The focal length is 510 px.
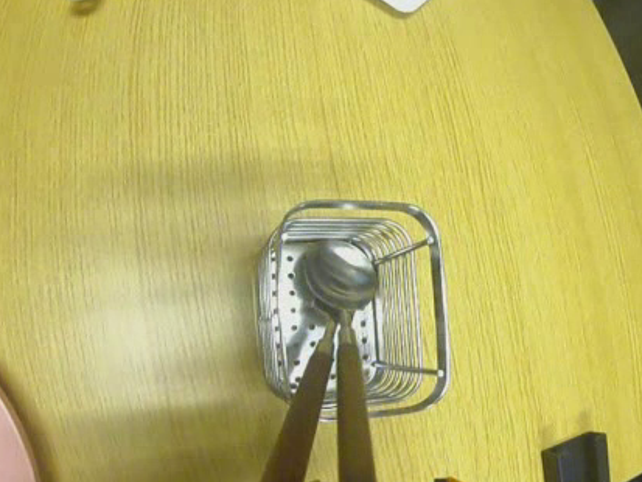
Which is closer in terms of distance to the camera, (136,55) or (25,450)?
(25,450)

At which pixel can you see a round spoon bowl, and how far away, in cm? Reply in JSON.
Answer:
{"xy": [339, 275], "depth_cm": 28.6}

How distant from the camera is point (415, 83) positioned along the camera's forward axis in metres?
0.380

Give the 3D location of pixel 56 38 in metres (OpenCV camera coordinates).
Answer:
(-0.201, -0.177, 0.317)

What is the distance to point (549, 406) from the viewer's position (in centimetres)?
33.5

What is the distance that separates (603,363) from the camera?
36.0 centimetres

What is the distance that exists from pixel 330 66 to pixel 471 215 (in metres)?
0.166

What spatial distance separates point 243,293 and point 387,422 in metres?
0.131

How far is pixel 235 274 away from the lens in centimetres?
30.7

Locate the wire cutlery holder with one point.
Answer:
(412,335)

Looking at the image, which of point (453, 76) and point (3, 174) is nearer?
point (3, 174)

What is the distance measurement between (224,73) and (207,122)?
4.7 cm

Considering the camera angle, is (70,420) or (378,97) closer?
(70,420)

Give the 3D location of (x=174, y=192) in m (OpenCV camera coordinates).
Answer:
(-0.092, -0.036, 0.311)

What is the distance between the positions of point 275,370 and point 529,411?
19.7 cm

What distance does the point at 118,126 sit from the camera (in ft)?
1.024

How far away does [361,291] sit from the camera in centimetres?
28.7

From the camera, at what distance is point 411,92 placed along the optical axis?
37.7cm

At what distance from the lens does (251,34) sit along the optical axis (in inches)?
13.98
